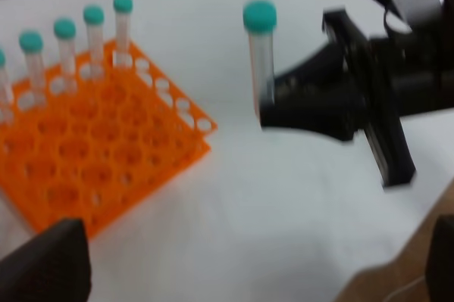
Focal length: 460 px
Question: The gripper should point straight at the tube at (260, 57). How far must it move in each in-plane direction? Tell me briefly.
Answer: Translate 0.6 centimetres right and 0.7 centimetres up.

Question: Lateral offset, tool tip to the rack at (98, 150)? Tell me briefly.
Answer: Approximately 15.3 centimetres left.

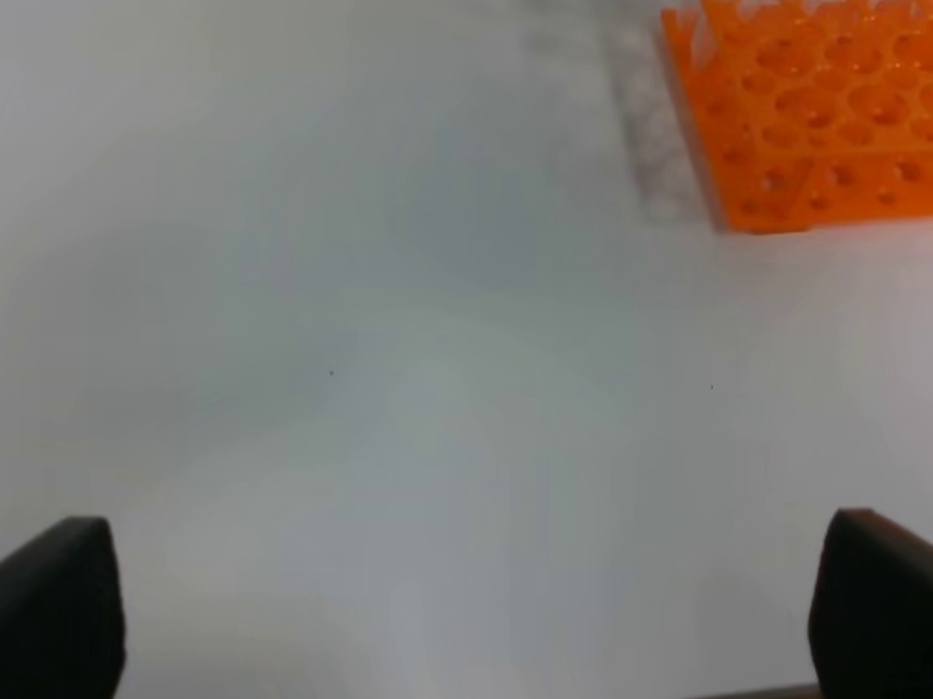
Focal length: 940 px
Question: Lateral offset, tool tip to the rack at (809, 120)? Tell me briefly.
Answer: Approximately 18.2 centimetres right.

